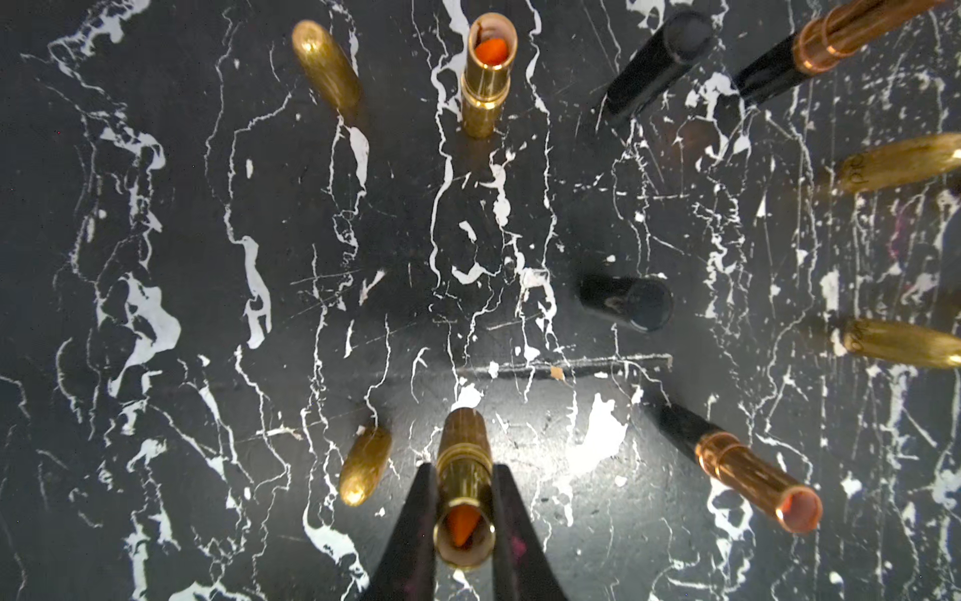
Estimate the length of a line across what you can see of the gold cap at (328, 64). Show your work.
True size: about 1.8 cm
Edges: (308, 78), (344, 54)
Size in pixels = sqrt((344 - 308)^2 + (78 - 54)^2) = 43 px
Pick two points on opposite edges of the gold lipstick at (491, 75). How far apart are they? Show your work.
True size: about 1.6 cm
Edges: (464, 71), (510, 79)
Size in pixels = sqrt((510 - 464)^2 + (79 - 71)^2) = 47 px
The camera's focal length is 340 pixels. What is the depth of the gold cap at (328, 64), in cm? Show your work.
Distance = focal length * true size / size in pixels = 340 * 1.8 / 43 = 14.2 cm
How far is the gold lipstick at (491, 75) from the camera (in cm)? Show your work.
Distance = focal length * true size / size in pixels = 340 * 1.6 / 47 = 11.6 cm
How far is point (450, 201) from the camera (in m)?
0.169
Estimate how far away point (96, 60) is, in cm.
15.8
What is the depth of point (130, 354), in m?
0.168
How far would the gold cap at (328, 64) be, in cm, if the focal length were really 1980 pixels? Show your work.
Distance = focal length * true size / size in pixels = 1980 * 1.8 / 43 = 82.9 cm
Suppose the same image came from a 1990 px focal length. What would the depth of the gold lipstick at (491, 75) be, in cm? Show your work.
Distance = focal length * true size / size in pixels = 1990 * 1.6 / 47 = 67.7 cm
